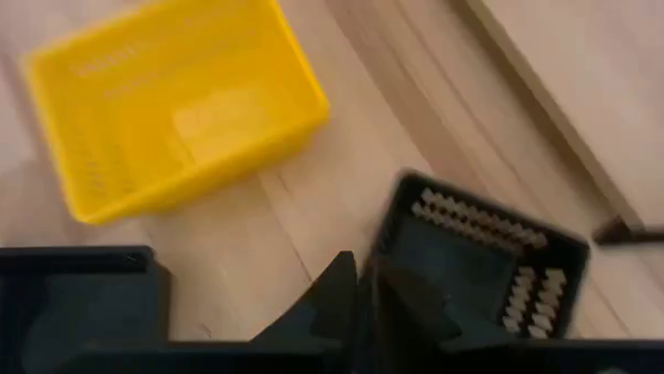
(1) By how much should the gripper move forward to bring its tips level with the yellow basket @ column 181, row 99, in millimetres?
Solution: 193
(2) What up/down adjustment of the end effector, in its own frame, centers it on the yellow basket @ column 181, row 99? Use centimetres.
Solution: 3.3 up
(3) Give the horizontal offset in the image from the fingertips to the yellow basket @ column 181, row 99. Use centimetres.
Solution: 12.9 left
